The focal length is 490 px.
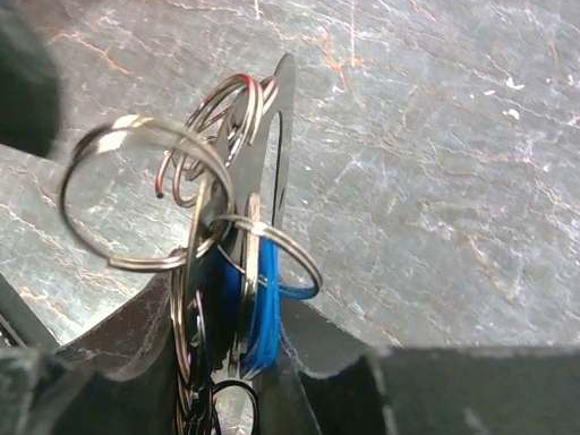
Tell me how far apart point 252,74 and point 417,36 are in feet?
0.44

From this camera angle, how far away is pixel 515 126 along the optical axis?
1.239 feet

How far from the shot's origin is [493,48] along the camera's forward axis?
394 millimetres

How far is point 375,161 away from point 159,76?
186mm

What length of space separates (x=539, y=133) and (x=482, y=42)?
8.3cm

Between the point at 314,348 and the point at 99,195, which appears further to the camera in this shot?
the point at 99,195

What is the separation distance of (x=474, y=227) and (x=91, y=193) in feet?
0.93

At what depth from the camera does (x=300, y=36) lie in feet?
1.30

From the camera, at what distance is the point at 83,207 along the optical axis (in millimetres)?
360

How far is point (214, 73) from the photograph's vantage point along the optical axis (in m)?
0.39

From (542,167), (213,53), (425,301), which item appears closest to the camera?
(425,301)

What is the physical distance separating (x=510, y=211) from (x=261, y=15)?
24.4 cm

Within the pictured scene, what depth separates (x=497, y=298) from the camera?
0.35 metres

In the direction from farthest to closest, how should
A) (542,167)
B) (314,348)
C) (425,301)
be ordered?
(542,167) → (425,301) → (314,348)

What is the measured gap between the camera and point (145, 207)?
14.20 inches

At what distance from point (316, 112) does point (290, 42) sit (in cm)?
6.6

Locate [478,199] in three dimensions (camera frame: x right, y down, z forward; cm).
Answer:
(13.1, -1.3, 36.3)

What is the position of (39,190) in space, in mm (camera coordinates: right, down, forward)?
(-199, -21, 364)

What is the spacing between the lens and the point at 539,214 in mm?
361

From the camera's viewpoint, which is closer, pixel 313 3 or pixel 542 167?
pixel 542 167

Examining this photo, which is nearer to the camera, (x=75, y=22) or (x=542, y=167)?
(x=542, y=167)

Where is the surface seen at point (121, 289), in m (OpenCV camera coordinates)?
(-0.123, 0.053, 0.345)

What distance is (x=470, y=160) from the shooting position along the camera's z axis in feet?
1.22
